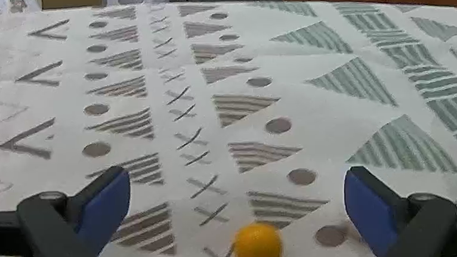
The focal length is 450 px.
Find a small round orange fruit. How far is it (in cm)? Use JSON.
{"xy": [256, 244], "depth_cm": 20.8}
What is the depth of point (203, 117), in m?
0.312
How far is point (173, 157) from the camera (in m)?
0.277
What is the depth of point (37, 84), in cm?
33.4
